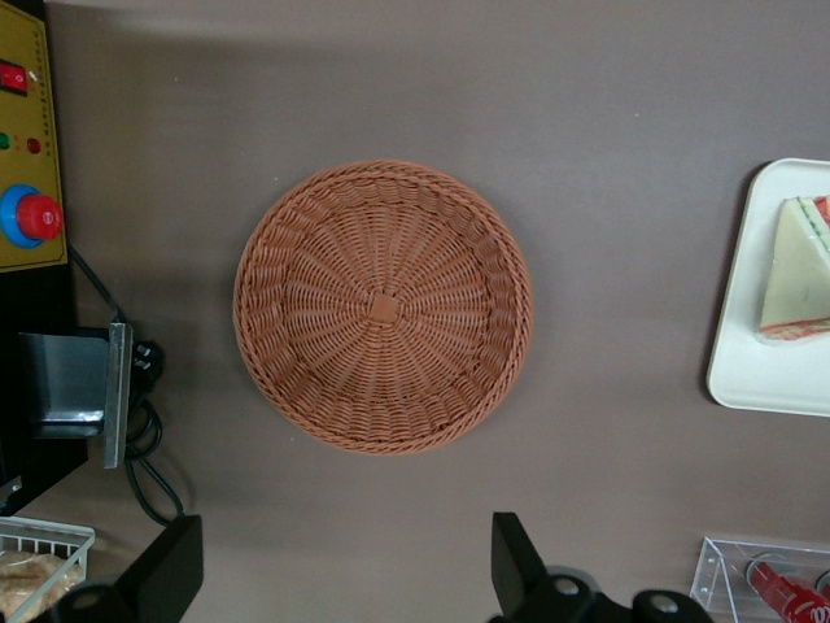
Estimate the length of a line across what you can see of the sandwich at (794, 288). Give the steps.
Real size ≈ 14.8 cm
Edges: (794, 197), (794, 340)
Size in the image = 340 - 197 = 143 px
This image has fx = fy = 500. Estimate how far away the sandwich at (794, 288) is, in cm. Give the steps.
Distance = focal length × real size / size in the image = 500 × 14.8 / 143 = 51.7 cm
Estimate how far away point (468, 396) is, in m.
0.529
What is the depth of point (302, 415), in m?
0.526
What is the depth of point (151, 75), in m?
0.505
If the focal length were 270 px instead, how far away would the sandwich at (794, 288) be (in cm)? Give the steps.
Distance = focal length × real size / size in the image = 270 × 14.8 / 143 = 27.9 cm
